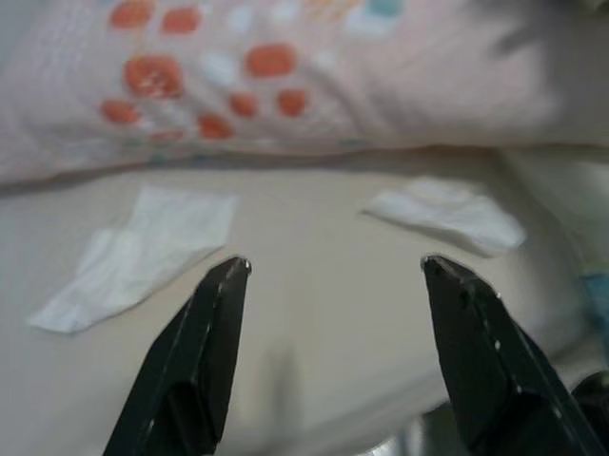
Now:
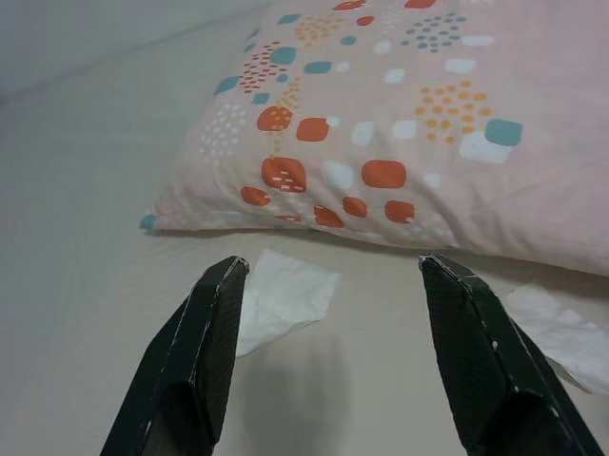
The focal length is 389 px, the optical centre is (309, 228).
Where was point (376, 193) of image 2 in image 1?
[265, 84]
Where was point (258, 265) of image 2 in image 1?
[138, 203]
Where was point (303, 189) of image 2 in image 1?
[179, 93]
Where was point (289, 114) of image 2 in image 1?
[150, 6]
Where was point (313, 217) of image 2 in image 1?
[197, 129]
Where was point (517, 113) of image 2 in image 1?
out of view
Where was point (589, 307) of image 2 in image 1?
[478, 185]
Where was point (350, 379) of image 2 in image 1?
[267, 299]
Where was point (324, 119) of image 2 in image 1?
[193, 7]
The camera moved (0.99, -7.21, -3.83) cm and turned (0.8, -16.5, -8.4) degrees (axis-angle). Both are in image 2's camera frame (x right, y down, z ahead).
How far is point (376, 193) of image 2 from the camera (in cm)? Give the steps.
Same point in image 1: (265, 84)
Lens distortion: small
Corrected for the turn = (265, 84) rotated by (-0.8, 16.5, 8.4) degrees = (399, 91)
Disparity in y = 91 − 193 = -102 px
Pixels from centre = 91 − 228 = -137 px
Depth = (focal length × move down − pixels from centre × move ahead) / disparity = (389 × (-7.21) − (-137) × (-3.83)) / (-102) = (-2804.69 − 524.71) / (-102) = -3329.4 / (-102) = 32.6 cm
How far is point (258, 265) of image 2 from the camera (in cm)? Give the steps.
Same point in image 1: (138, 203)
Lens distortion: small
Corrected for the turn = (138, 203) rotated by (-0.8, 16.5, 8.4) degrees = (264, 195)
Disparity in y = 195 − 265 = -70 px
Pixels from centre = 195 − 228 = -33 px
Depth = (focal length × move down − pixels from centre × move ahead) / disparity = (389 × (-7.21) − (-33) × (-3.83)) / (-70) = (-2804.69 − 126.39) / (-70) = -2931.08 / (-70) = 41.9 cm
